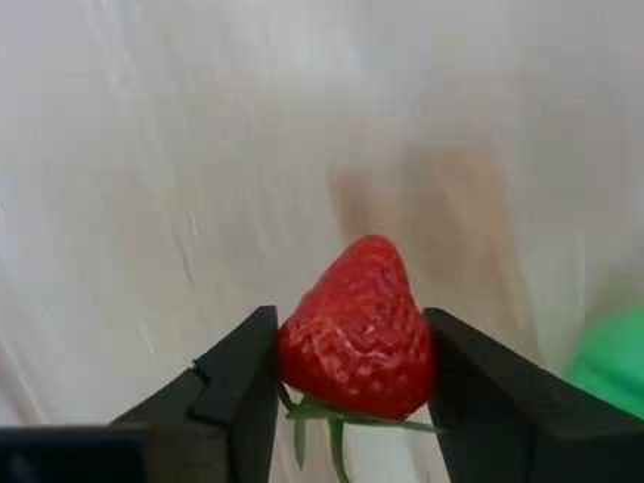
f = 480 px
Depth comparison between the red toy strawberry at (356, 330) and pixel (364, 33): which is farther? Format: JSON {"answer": "pixel (364, 33)"}
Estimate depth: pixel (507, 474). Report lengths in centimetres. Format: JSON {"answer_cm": 6.7}
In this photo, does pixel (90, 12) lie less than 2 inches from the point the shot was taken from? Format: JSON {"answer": false}
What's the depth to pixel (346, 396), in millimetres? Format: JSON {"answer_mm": 88}
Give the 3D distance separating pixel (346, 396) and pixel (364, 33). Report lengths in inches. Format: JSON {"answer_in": 3.6}
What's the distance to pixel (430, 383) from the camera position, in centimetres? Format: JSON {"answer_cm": 9.1}
